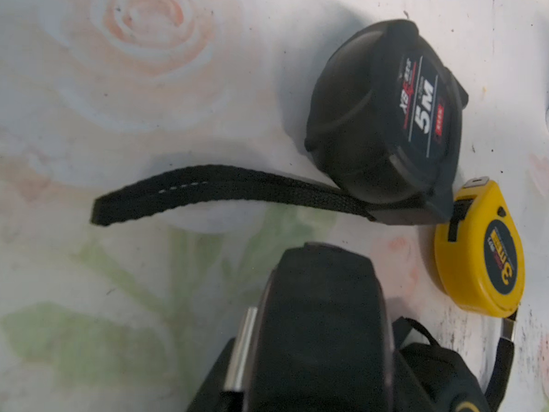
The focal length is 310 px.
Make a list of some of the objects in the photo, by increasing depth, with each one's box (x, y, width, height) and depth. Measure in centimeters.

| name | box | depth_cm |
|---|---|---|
| black tape measure | [92, 20, 376, 206] | 10.8 |
| yellow tape measure | [435, 177, 89, 140] | 15.0 |

